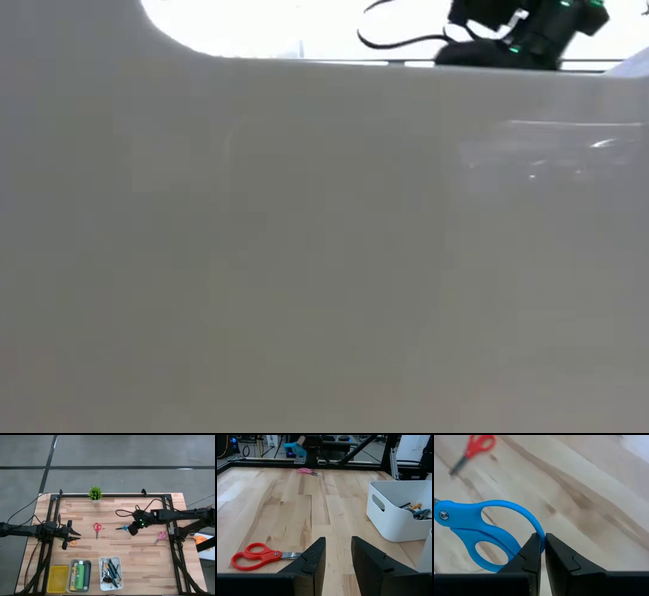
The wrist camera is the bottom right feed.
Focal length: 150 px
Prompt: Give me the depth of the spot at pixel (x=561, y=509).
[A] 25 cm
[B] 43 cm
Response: A

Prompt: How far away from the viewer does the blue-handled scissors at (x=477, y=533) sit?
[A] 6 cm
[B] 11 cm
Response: B

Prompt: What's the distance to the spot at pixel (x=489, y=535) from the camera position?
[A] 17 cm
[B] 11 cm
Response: B

